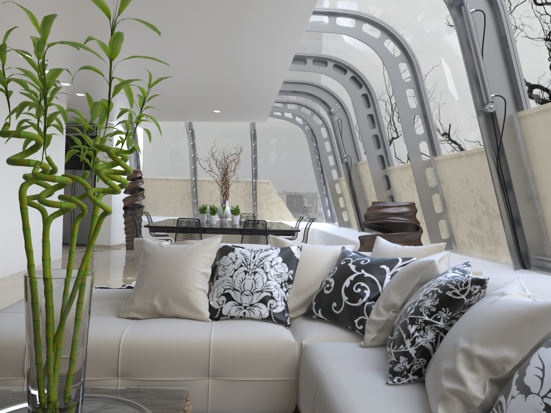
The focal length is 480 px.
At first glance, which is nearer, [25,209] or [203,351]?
[25,209]

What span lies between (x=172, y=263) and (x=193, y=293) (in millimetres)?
234

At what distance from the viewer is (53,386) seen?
4.65 ft

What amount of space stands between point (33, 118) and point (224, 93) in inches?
121

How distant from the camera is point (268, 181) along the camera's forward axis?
462 inches

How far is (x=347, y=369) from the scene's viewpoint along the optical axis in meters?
2.05

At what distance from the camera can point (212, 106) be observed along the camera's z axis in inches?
343

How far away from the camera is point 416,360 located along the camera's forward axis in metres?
1.87

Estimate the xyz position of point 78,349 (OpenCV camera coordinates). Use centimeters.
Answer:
(-60, 44, 146)

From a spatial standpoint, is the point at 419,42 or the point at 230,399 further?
the point at 419,42

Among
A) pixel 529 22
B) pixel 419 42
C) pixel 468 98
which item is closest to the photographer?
pixel 529 22

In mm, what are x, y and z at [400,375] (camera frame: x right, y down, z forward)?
(491, 662, 1872)

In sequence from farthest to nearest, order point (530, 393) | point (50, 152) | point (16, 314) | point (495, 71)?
point (50, 152) → point (495, 71) → point (16, 314) → point (530, 393)

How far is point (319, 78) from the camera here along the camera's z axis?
772 centimetres

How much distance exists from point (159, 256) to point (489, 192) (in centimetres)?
297

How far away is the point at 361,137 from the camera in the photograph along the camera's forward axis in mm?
6837

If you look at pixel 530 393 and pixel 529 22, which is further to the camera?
pixel 529 22

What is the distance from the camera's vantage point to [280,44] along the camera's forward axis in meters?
5.17

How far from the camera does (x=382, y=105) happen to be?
21.3ft

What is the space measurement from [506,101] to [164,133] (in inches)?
375

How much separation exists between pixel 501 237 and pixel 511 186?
2.38 feet

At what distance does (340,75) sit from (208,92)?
2.16m

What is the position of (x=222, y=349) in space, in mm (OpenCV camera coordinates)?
(-275, 742, 2477)
